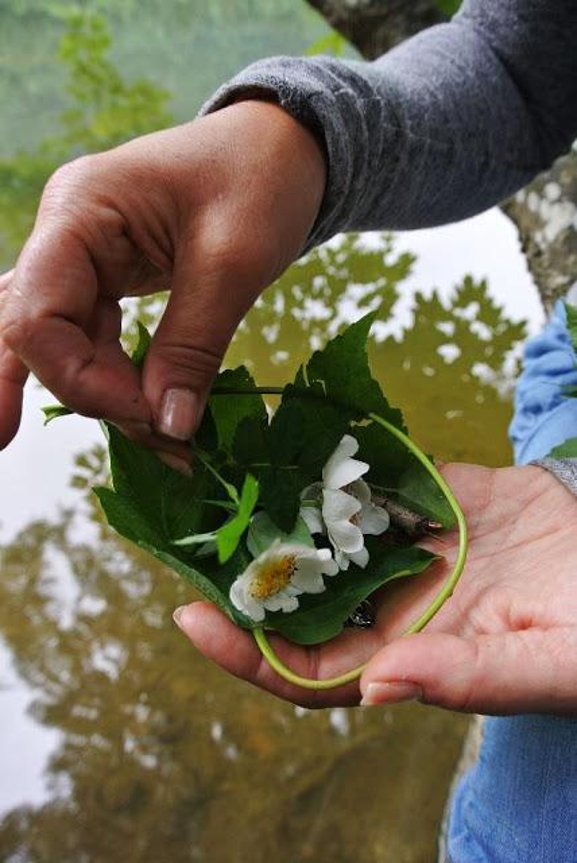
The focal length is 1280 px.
From the camera, how far is the gray sweater cuff located at (326, 119)? (Unit: centimetres) 47.4 centimeters
Estimate how far from the lens the green leaf located at (347, 593) is. (Unit: centimetres) 41.4 centimeters
How far are the gray sweater cuff located at (326, 119) and the green leaf located at (347, 593) from each other? (Unit: centimetres) 17.9 centimeters
What's the depth to the bundle of leaves and flowers? (Unit: centimetres) 40.5 centimeters
